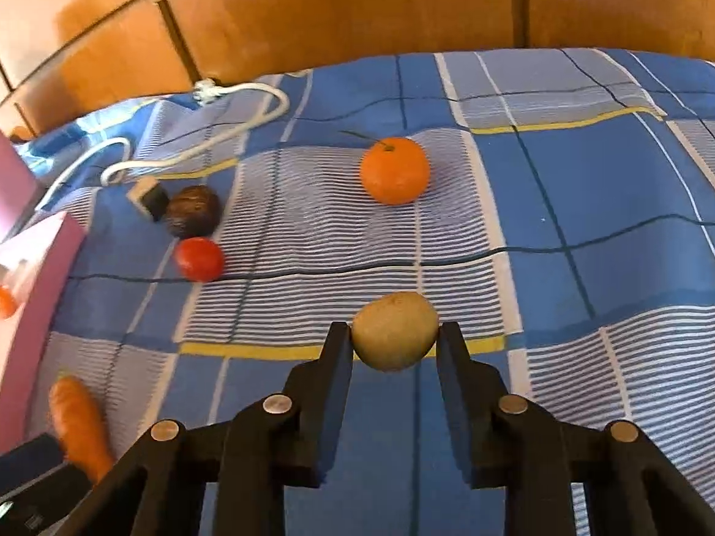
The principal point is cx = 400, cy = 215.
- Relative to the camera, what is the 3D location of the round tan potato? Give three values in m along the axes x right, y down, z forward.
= [0.000, 0.029, 0.110]
